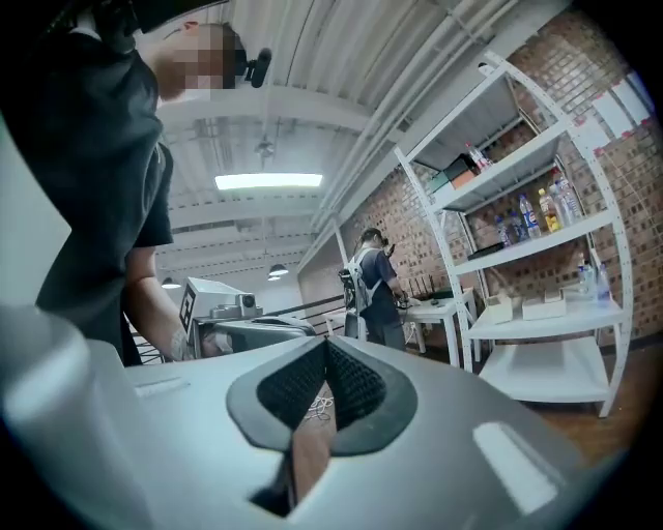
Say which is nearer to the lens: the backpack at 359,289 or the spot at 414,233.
backpack at 359,289
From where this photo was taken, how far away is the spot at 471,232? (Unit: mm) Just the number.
1280
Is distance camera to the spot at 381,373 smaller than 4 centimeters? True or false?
false
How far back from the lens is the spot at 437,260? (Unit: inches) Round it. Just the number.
66
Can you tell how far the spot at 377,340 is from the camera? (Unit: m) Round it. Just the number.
1.35
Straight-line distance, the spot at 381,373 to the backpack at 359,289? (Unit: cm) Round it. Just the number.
138
